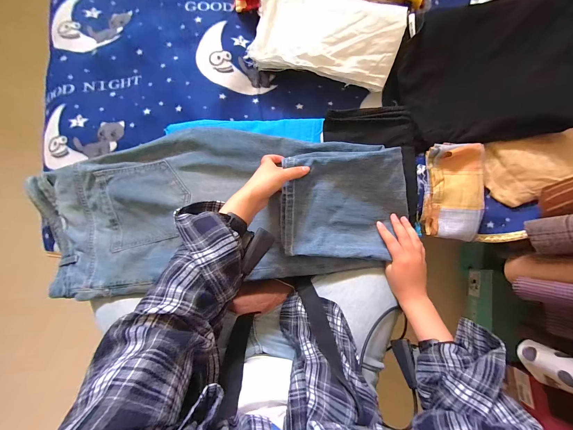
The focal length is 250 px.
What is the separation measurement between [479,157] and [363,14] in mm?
338

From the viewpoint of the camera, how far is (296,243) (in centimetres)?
45.4

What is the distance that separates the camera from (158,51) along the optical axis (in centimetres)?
52.2

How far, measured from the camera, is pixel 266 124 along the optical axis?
498 mm

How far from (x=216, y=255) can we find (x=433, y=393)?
34.8 centimetres

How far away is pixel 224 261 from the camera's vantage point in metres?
0.30

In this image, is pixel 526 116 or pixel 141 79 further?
pixel 141 79

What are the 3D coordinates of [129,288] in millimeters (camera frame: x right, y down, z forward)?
(-281, 130, 442)

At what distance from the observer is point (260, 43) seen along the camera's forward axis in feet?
1.60

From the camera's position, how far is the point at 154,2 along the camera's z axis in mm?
540

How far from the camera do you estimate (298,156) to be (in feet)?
1.44

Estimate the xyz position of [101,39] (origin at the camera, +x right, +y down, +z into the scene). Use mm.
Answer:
(-409, -390, 549)

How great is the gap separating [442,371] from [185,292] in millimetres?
350

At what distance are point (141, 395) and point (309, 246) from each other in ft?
1.01

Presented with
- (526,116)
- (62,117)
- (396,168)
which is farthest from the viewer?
(62,117)

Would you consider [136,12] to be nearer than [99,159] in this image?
No

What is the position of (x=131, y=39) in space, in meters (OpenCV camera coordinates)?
(-0.329, -0.374, 0.527)

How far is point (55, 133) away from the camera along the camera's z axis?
51.1 cm

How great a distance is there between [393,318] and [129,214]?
1.719 feet

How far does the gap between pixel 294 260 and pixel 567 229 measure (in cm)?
42.7

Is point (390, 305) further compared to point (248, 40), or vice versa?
point (248, 40)

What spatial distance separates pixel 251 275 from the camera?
49.0 centimetres

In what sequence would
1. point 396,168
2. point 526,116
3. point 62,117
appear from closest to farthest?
1. point 396,168
2. point 526,116
3. point 62,117
